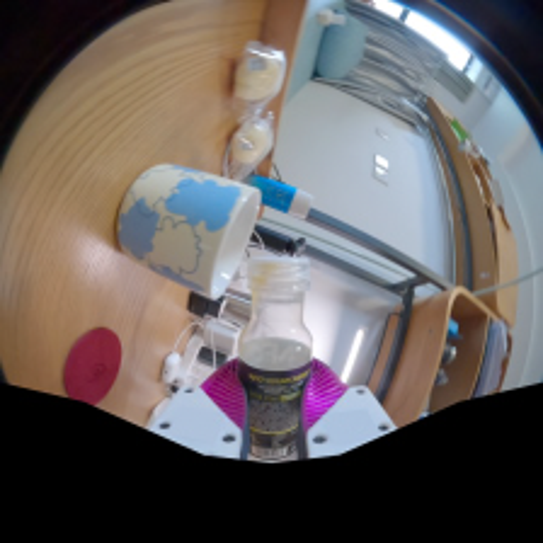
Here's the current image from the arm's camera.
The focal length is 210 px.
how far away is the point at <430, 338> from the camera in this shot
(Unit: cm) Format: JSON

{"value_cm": 37.5}

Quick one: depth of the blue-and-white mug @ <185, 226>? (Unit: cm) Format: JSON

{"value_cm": 10.5}

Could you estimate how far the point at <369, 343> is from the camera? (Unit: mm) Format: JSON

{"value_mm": 579}

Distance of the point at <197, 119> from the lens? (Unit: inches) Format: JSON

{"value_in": 5.7}

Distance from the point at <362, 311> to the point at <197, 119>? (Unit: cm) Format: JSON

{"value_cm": 62.7}

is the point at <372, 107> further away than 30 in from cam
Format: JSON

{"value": true}

